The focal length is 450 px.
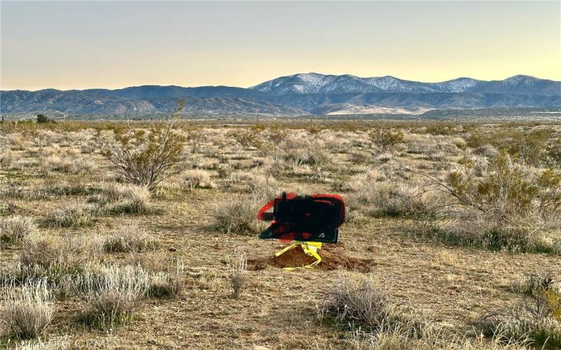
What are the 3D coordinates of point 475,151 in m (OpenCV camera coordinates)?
(10.93, -1.32, 25.55)

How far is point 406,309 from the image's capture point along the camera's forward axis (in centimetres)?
495

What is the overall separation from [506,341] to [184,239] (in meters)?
5.46

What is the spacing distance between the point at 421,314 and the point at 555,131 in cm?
4097

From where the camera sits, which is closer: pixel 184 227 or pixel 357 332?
pixel 357 332

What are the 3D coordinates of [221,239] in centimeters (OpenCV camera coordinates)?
(-106, 116, 822)

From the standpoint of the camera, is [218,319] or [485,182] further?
[485,182]

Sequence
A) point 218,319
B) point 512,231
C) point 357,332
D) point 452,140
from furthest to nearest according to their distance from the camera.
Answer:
point 452,140, point 512,231, point 218,319, point 357,332

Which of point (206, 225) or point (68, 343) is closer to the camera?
point (68, 343)

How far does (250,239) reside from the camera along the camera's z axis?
8.25m

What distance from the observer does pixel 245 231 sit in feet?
28.6

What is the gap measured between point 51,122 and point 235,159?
4156cm

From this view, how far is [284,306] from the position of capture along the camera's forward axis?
5113mm

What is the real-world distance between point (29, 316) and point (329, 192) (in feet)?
32.5

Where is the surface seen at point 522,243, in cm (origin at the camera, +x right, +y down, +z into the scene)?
(414, 117, 780)

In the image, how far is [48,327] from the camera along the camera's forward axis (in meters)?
4.41

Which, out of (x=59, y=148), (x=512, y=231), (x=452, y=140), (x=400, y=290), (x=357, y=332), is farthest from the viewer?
(x=452, y=140)

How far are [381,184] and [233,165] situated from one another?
8.00 metres

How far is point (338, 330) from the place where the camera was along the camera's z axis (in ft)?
15.0

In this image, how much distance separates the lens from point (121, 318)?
4578 millimetres

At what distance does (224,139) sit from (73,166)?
1867 centimetres

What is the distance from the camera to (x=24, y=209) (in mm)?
10086

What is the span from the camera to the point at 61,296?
5223mm
